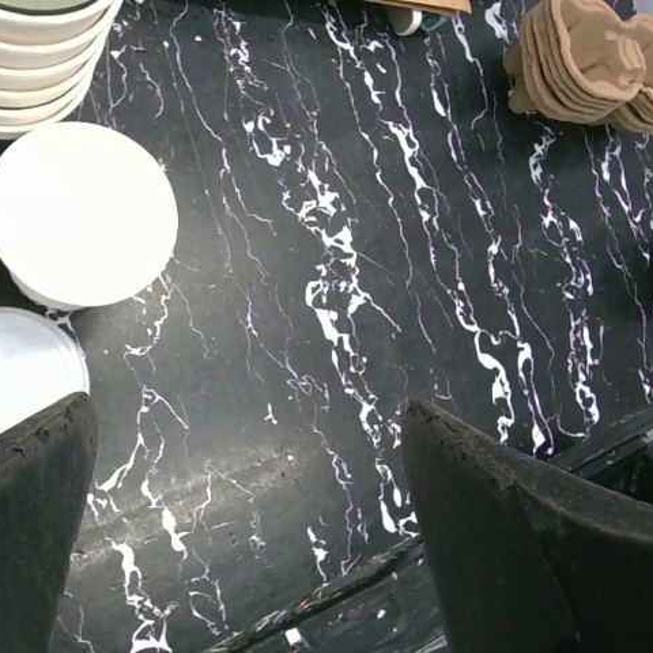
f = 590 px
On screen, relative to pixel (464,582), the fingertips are higher.
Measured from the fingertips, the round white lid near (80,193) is 6.7 in away.
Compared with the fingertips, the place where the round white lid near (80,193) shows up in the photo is higher.
